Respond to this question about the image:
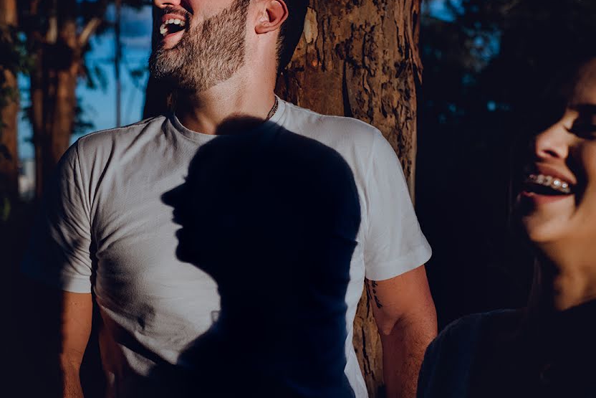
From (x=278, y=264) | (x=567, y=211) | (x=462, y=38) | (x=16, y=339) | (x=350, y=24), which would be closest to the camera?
(x=567, y=211)

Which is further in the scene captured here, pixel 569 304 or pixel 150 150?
pixel 150 150

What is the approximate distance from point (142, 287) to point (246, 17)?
1041mm

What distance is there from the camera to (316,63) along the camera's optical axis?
8.58 ft

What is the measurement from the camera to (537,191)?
1154 millimetres

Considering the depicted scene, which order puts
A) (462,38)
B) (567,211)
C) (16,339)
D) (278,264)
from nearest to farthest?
1. (567,211)
2. (278,264)
3. (16,339)
4. (462,38)

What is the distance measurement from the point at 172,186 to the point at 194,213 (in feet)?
0.41

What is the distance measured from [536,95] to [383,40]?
1437 mm

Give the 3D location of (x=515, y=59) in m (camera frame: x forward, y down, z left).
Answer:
(11.31, -2.52, -3.94)

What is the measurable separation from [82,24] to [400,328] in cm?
1472

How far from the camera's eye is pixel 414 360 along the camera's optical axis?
7.25 feet

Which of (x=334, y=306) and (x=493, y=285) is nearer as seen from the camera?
(x=334, y=306)

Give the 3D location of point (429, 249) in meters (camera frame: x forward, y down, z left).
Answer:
(2.22, 0.18, -0.47)

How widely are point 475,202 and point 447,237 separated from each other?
1204 millimetres

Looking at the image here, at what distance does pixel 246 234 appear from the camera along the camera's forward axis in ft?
6.64

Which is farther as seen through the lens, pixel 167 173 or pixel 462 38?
pixel 462 38

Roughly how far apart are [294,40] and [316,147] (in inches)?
24.1

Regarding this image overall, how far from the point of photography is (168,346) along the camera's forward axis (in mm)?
1980

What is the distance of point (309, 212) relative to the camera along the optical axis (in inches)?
80.8

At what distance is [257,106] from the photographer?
7.41ft

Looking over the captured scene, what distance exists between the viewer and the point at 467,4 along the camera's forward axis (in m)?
13.8

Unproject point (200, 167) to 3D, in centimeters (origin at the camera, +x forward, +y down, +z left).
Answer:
(212, -11, 33)

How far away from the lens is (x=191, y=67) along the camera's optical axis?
2186 millimetres
